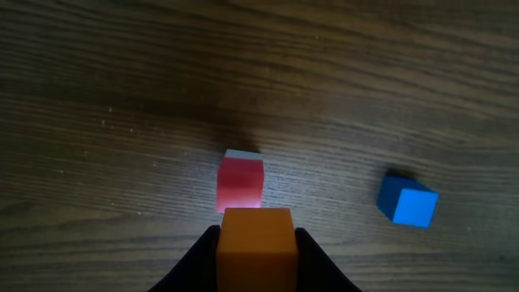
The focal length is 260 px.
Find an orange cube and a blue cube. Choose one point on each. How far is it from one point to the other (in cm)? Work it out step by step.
Orange cube: pixel (256, 250), depth ≈ 8.1 cm
Blue cube: pixel (406, 202), depth ≈ 17.6 cm
Difference across the image ≈ 10.2 cm
Depth difference = 17.6 - 8.1 = 9.5 cm
Distance = sqrt(difference across the image^2 + depth difference^2) = sqrt(10.2^2 + 9.5^2) = 13.9 cm
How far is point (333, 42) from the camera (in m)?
0.177
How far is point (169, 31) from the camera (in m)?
0.175
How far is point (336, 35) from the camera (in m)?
0.176
